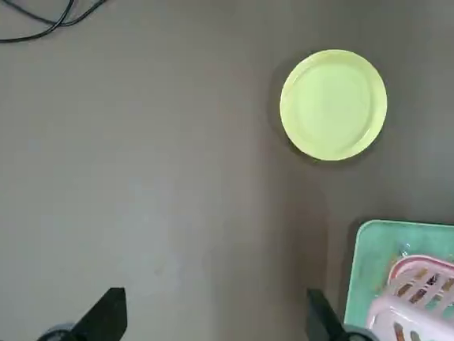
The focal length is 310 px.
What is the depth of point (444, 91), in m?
0.541
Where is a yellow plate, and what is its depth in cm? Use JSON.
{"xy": [334, 104], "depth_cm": 53.8}
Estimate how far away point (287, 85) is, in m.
0.523
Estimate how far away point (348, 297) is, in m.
0.580
